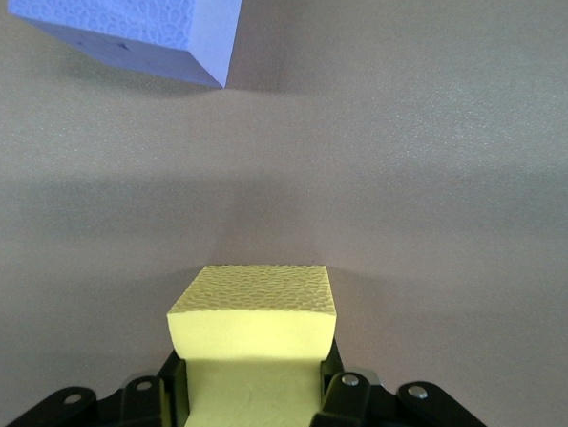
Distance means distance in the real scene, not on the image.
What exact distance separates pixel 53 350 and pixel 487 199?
23.6cm

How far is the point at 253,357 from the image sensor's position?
4.95 inches

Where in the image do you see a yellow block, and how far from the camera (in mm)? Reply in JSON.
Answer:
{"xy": [251, 351], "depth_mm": 125}

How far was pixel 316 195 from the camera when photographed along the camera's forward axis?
0.180 meters

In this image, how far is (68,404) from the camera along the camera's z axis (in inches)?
4.04

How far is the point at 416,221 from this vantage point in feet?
0.588

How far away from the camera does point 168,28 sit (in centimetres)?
11.5

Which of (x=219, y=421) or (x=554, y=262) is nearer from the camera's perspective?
(x=219, y=421)

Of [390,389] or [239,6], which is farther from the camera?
[390,389]

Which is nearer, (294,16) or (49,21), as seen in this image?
(49,21)

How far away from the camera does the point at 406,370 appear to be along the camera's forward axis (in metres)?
0.190

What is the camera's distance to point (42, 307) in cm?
19.3

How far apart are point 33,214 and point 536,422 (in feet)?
0.920

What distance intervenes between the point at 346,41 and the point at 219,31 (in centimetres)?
6.1

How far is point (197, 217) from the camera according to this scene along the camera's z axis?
18.3 centimetres

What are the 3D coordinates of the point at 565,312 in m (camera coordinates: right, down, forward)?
(0.140, 0.049, 0.182)

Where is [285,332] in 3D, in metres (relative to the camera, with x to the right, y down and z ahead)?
(0.001, 0.040, 0.124)

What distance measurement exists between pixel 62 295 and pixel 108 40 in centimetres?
13.4
